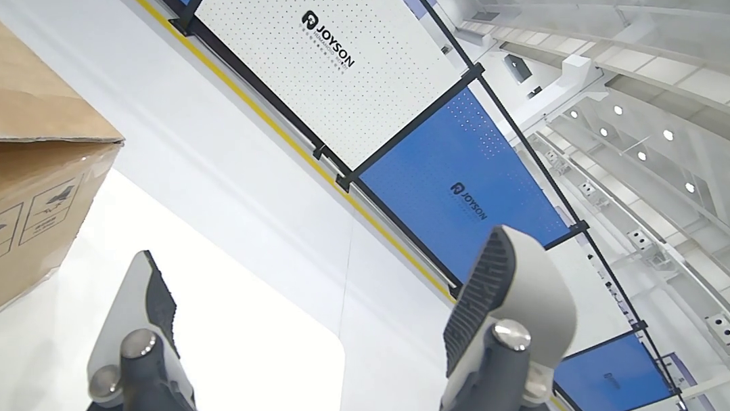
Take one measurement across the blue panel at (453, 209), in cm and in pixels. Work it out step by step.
True span ≈ 99.3 cm
Edges: (412, 240), (520, 160)
Span in the image = √((520 − 412)² + (240 − 160)²) = 134 px
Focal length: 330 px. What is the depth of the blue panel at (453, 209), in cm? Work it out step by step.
Depth = focal length × true span ÷ span in the image = 330 × 99.3 ÷ 134 = 244.5 cm
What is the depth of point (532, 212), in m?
2.394
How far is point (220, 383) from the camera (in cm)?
32.7
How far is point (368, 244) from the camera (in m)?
2.182
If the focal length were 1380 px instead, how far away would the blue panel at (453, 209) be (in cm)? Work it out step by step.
Depth = focal length × true span ÷ span in the image = 1380 × 99.3 ÷ 134 = 1022.6 cm
